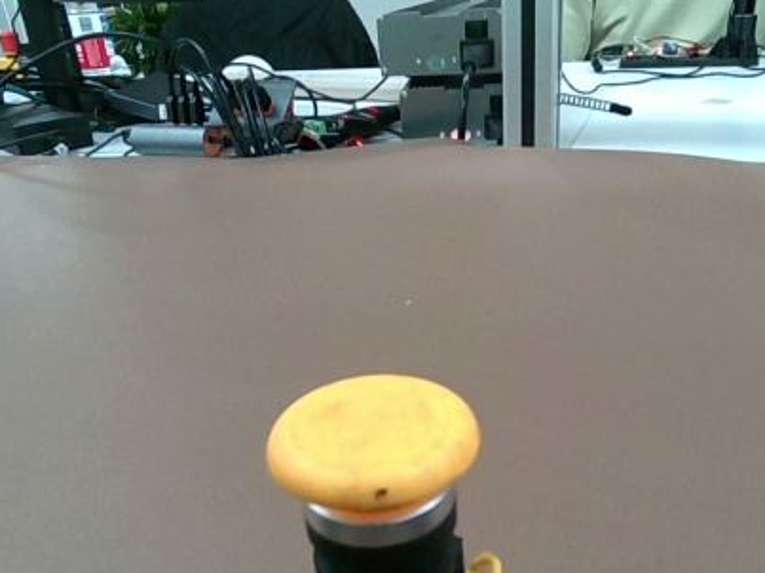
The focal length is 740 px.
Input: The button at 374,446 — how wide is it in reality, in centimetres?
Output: About 3.8 cm.
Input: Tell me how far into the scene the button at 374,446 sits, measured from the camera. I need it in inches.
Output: About 5.0 in.
